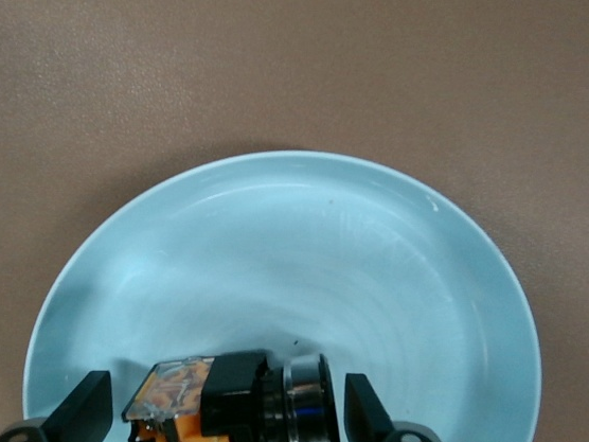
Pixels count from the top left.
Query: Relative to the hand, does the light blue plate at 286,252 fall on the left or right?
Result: Right.
